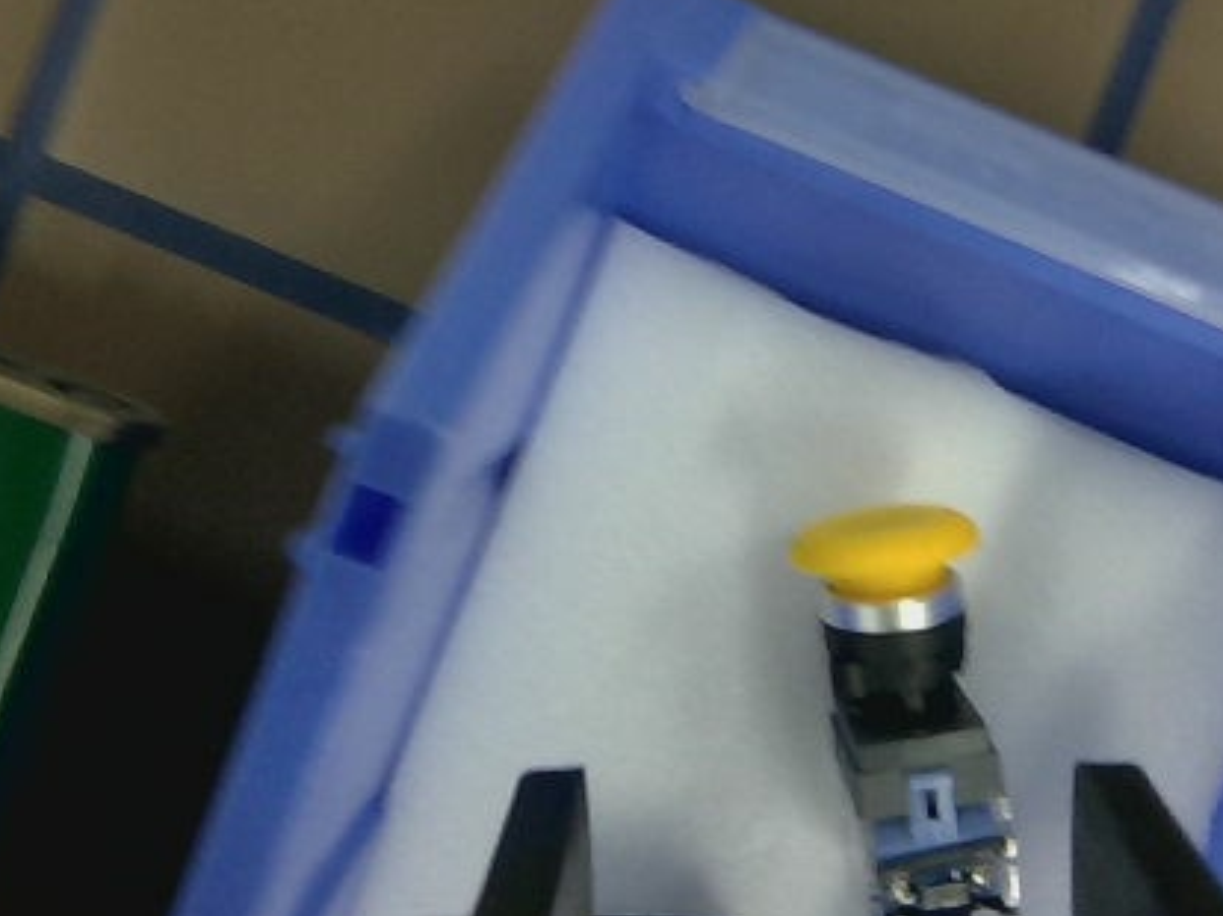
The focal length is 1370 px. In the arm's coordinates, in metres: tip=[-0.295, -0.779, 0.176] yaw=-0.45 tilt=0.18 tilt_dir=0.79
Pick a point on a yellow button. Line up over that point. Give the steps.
Yellow button: at (890, 663)
Where the gripper would land: (747, 645)
Gap right in the picture ~ 0.026 m
Gap up in the picture ~ 0.001 m
Picture right, in the arm's axes = (cos(yaw), sin(yaw)) = (cos(-0.45), sin(-0.45)) = (0.900, -0.435)
Picture up, in the arm's axes = (-sin(yaw), cos(yaw)) = (0.435, 0.900)
Move = gap right * picture right + gap up * picture up = 0.026 * (0.900, -0.435) + 0.001 * (0.435, 0.900) = (0.024, -0.010) m
New position = tip + move = (-0.295, -0.779) + (0.024, -0.010) = (-0.271, -0.789) m
Distance to move = sqrt(0.024**2 + (-0.010)**2) = 0.026 m
Already lined up (within 0.02 m)? 0.026 >= 0.02, so no
